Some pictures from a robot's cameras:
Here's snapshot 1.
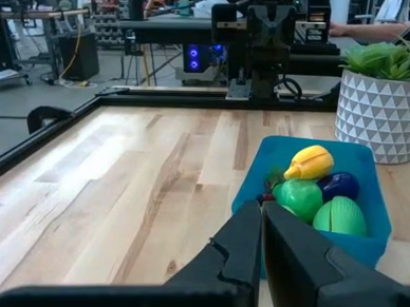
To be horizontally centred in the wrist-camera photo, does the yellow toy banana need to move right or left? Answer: Left
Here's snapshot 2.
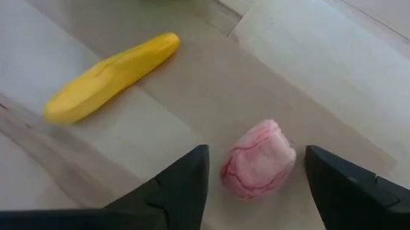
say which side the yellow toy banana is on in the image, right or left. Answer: Left
